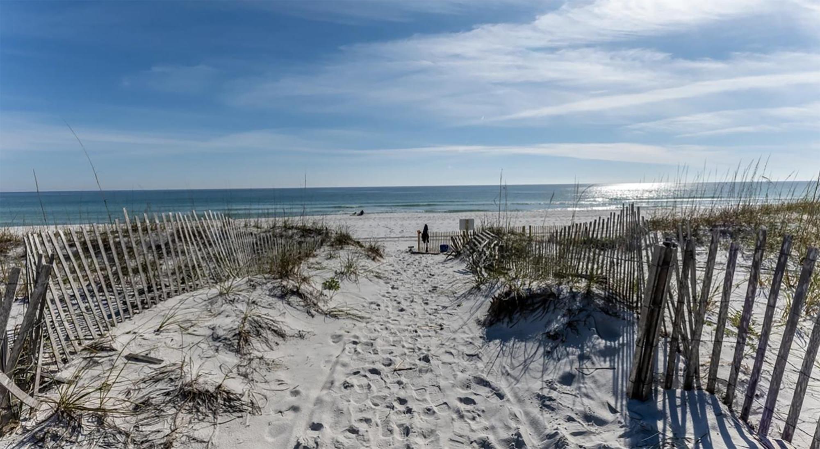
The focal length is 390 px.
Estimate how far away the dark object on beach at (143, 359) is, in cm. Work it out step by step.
Opposite edges: (124, 356), (163, 361)
Actual span ~ 35.8 cm
Apparent span = sqrt((163 - 124)**2 + (361 - 356)**2) = 39 px
Depth = focal length * actual span / apparent span = 390 * 35.8 / 39 = 358.0 cm
